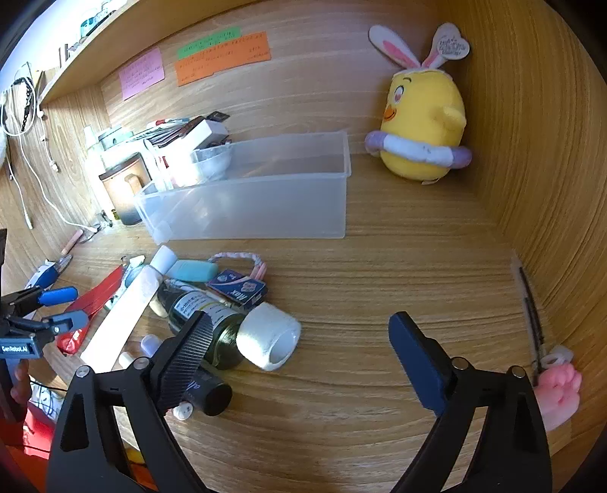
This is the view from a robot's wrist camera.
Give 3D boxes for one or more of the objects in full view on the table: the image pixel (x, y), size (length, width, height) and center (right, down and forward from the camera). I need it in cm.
1. white tape roll: [268, 336]; [3.5, 2.5, 3.8]; [-2.1, 6.2, 13.9] cm

